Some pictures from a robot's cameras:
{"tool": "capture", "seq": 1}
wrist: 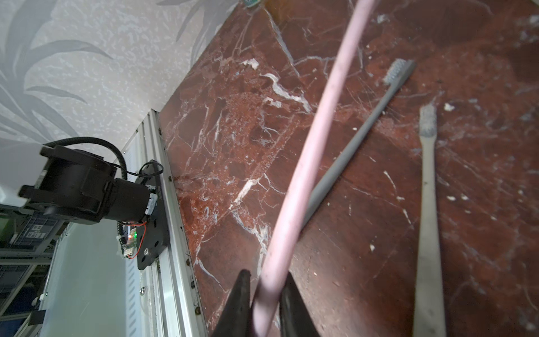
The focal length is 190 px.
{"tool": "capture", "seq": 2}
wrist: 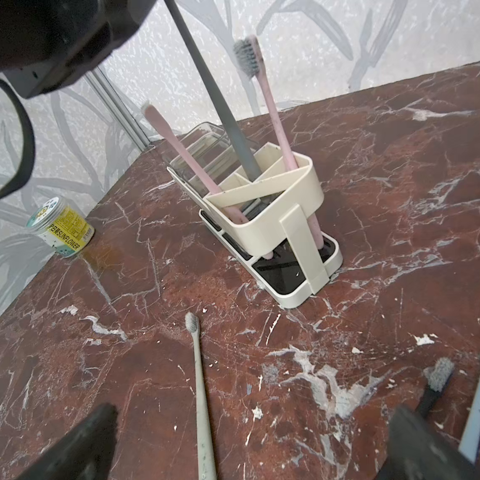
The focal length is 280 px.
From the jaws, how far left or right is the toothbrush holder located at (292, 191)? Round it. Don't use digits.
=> Three centimetres right
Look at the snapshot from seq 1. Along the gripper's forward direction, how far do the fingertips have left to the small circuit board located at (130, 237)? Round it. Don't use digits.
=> Nineteen centimetres
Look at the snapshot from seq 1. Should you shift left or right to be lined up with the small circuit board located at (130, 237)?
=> Left
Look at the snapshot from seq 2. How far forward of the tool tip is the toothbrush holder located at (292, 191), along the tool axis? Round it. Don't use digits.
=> Fifteen centimetres
